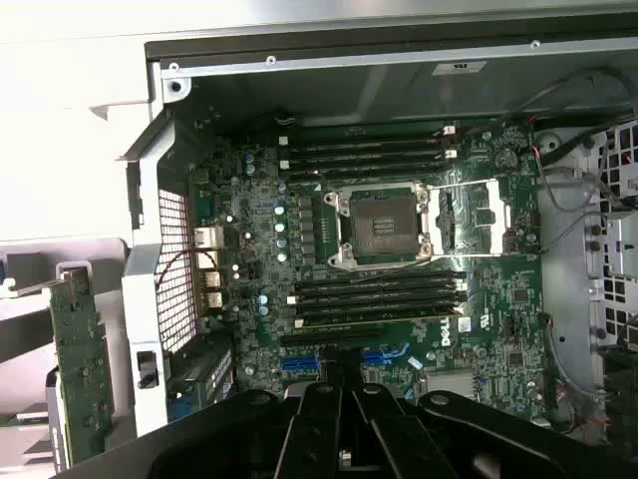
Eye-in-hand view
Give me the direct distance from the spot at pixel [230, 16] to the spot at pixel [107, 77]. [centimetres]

Best guess: 7.0 centimetres.

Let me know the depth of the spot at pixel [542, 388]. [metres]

The depth is 0.359 metres.

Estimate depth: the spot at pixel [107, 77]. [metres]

I'd estimate 0.198 metres.

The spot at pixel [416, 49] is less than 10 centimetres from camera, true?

No.

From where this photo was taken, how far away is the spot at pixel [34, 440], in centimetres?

It's roughly 36.5 centimetres from the lens.

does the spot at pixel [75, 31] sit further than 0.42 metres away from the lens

No.

